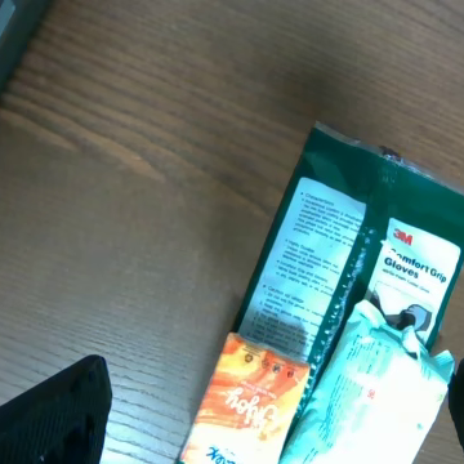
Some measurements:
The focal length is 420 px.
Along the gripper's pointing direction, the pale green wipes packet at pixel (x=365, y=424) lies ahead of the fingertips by 10.0 centimetres.
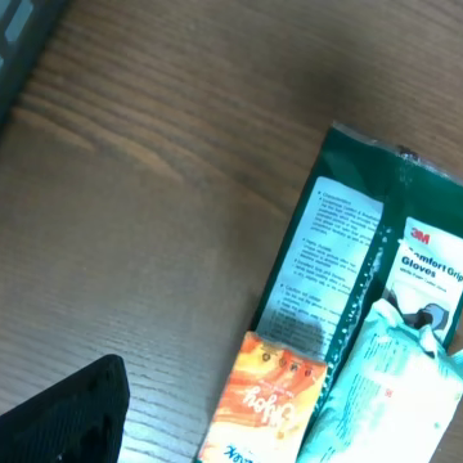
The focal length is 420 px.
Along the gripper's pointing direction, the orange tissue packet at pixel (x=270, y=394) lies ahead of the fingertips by 9.9 centimetres.
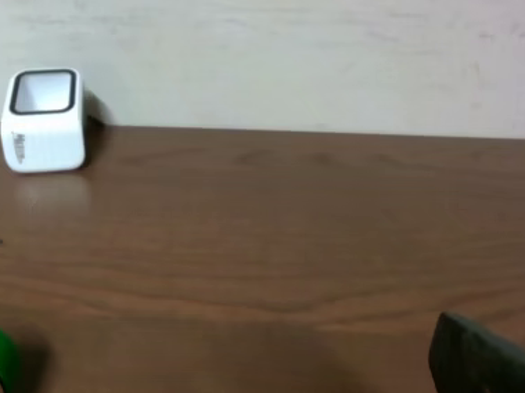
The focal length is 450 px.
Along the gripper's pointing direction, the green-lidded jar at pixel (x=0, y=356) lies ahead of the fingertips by 10.8 centimetres.
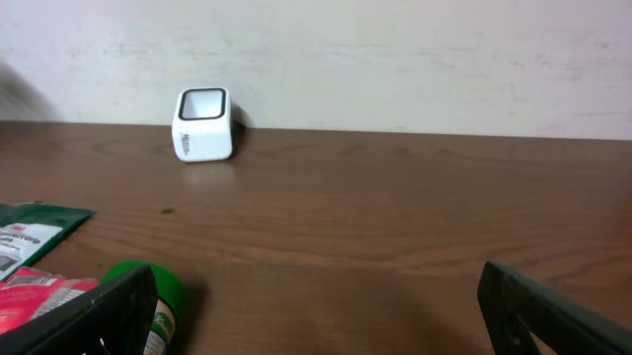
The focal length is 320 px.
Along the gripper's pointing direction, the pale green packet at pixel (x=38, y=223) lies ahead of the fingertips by 23.4 centimetres.
